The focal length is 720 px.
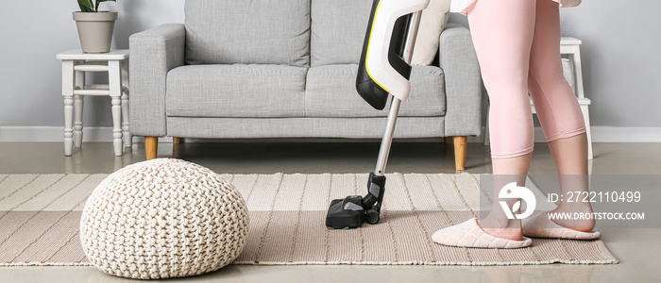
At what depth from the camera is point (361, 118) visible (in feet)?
9.91

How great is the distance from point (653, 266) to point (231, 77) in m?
1.83

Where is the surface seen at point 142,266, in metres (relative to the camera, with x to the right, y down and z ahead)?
(-0.41, 0.27, 1.58)

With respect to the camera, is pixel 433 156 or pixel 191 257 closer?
pixel 191 257

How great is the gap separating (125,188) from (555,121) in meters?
1.06

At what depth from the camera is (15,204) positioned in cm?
236

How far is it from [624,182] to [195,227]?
5.97 feet

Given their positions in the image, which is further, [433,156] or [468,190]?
[433,156]

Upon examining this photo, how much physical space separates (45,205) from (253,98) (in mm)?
968

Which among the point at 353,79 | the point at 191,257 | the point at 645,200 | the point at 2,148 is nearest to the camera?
the point at 191,257

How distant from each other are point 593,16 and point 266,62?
5.59 feet

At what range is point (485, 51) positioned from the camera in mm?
1745

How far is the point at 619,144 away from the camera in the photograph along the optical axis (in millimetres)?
3637

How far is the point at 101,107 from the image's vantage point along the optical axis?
3.81 m

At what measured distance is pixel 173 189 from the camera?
5.24 ft

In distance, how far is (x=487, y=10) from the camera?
1.70m

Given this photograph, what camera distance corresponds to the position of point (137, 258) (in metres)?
1.57

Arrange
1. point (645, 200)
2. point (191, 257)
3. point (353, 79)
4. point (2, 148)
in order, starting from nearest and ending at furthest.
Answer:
point (191, 257) < point (645, 200) < point (353, 79) < point (2, 148)

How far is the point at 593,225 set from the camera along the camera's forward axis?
1.89m

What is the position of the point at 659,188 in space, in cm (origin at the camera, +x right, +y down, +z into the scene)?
(117, 17, 257)

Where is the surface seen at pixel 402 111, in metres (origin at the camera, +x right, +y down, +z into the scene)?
(0.30, -0.12, 2.98)

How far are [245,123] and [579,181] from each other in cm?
156

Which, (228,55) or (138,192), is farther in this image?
(228,55)
